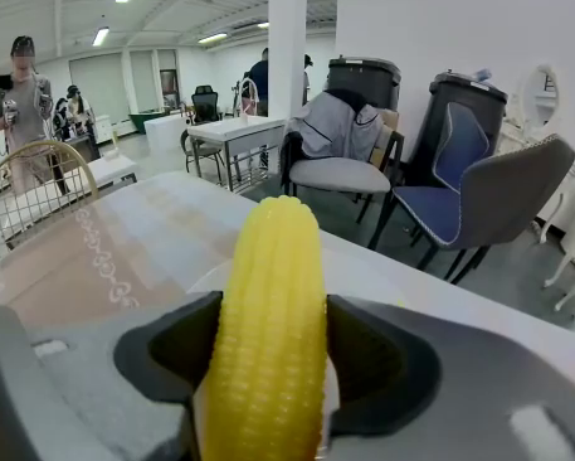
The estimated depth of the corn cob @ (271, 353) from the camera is 7.1 centimeters.
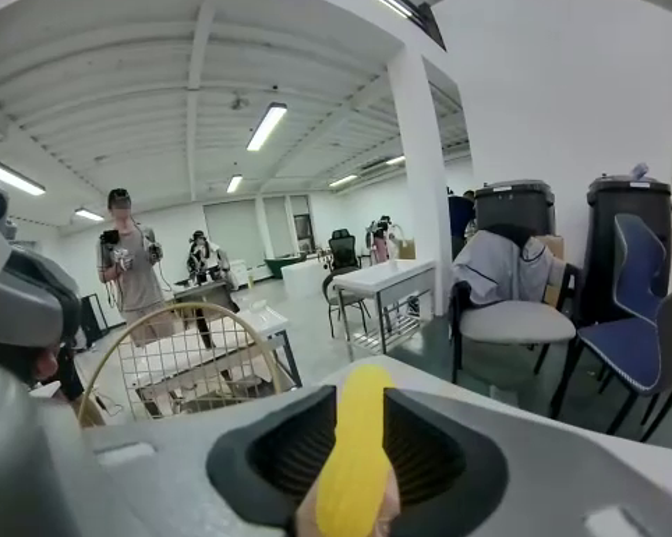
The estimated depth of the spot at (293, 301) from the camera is 376.1 centimeters.
